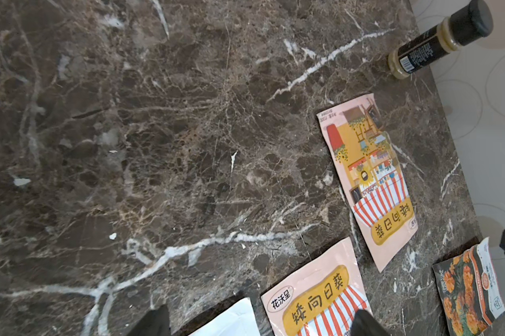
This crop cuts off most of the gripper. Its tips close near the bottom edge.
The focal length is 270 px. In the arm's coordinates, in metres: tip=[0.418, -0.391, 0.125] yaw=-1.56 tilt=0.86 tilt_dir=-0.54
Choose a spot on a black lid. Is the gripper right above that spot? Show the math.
Black lid: pixel (471, 24)
Spot straight below the gripper: (174, 284)
Offset right in the picture ≈ 0.273 m
Offset up in the picture ≈ 0.241 m
Picture right, in the arm's axes = (cos(yaw), sin(yaw)) = (cos(-1.56), sin(-1.56)) = (0.011, -1.000)
Picture up, in the arm's axes = (-sin(yaw), cos(yaw)) = (1.000, 0.011)
Move = offset right × picture right + offset up × picture up = 0.273 × (0.011, -1.000) + 0.241 × (1.000, 0.011) = (0.244, -0.270) m
New position = tip + move = (0.418, -0.391) + (0.244, -0.270) = (0.662, -0.661) m
Length of the move = √(0.244² + (-0.270)²) = 0.364 m
Lined up (within 0.02 m)? 0.364 ≥ 0.02, so no
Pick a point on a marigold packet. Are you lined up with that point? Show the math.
Marigold packet: pixel (367, 166)
Spot straight below the gripper: (174, 284)
Offset right in the picture ≈ 0.211 m
Offset up in the picture ≈ 0.106 m
Picture right, in the arm's axes = (cos(yaw), sin(yaw)) = (cos(-1.56), sin(-1.56)) = (0.011, -1.000)
Picture up, in the arm's axes = (-sin(yaw), cos(yaw)) = (1.000, 0.011)
Move = offset right × picture right + offset up × picture up = 0.211 × (0.011, -1.000) + 0.106 × (1.000, 0.011) = (0.108, -0.210) m
New position = tip + move = (0.418, -0.391) + (0.108, -0.210) = (0.526, -0.601) m
Length of the move = √(0.108² + (-0.210)²) = 0.236 m
Lined up (within 0.02 m)? 0.236 ≥ 0.02, so no
